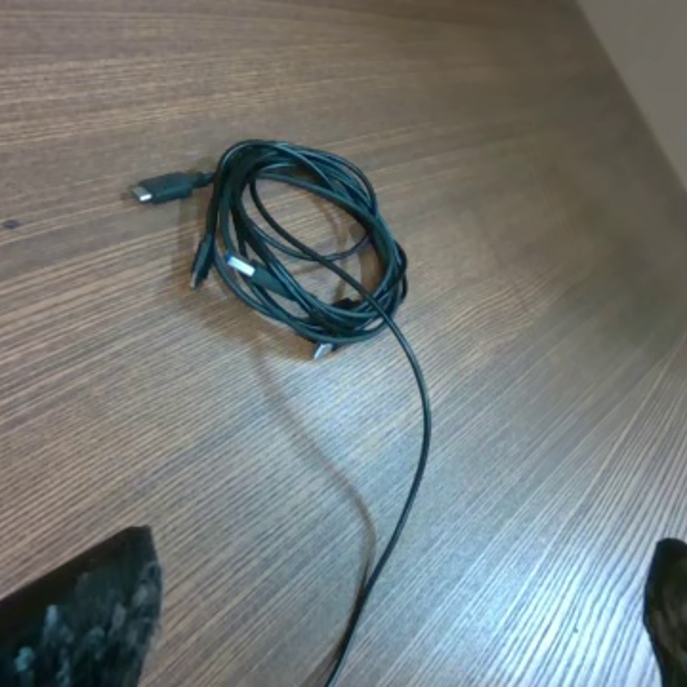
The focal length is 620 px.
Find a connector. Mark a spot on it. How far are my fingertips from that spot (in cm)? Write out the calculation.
Where the fingertips would meet: pixel (405, 564), depth ≈ 9.5 cm
Connector: pixel (170, 187), depth ≈ 29.9 cm
Ahead = object depth - fingertip depth = 29.9 - 9.5 = 20.4 cm
Right of the fingertips ≈ -11.6 cm
Down from the fingertips ≈ -11.0 cm
Straight-line distance = √(ahead² + right² + down²) = √(20.4² + (-11.6)² + (-11.0)²) = 25.9 cm
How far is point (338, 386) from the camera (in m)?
0.330
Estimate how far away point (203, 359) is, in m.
0.284
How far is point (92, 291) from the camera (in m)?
0.261
